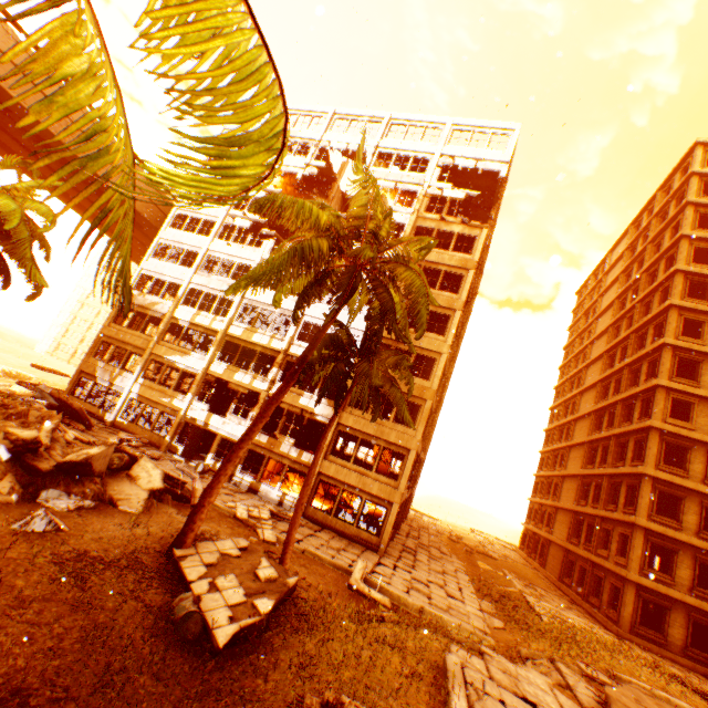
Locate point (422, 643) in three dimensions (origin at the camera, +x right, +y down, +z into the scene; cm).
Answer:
(173, 737, 902)

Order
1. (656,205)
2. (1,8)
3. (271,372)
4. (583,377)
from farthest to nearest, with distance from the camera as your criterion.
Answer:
(583,377)
(656,205)
(271,372)
(1,8)

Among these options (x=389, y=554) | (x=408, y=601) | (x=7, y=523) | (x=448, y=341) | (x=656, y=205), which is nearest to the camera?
(x=7, y=523)

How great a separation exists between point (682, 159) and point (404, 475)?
3582 cm

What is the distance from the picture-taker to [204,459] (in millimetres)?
23938

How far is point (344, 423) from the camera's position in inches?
835

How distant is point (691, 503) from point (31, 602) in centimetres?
3042

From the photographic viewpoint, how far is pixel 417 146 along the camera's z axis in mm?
27062

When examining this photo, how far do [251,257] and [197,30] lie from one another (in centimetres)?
2652

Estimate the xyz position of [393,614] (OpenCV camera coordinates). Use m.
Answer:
(1.04, 6.91, 9.38)

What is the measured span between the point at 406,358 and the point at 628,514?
22.5 meters

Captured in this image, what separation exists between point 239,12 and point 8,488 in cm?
1168

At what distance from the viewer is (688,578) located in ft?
66.5

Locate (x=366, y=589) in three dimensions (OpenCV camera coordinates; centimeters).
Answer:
(46, 849, 1279)

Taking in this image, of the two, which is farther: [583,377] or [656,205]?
[583,377]

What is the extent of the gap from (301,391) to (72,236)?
19.2m

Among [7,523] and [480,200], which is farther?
[480,200]

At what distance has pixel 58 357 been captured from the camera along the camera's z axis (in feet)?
232

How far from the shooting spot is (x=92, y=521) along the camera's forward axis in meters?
9.48

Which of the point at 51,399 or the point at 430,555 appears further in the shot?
the point at 430,555

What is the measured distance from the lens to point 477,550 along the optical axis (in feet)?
100

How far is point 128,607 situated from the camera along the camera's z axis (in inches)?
281

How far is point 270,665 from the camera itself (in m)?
6.97
